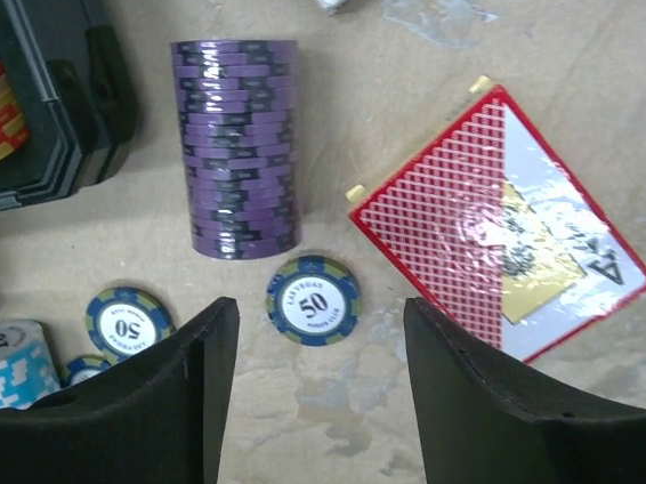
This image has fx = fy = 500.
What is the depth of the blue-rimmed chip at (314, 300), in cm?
20.3
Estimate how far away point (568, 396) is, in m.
0.076
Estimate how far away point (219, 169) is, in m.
0.151
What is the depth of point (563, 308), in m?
0.177
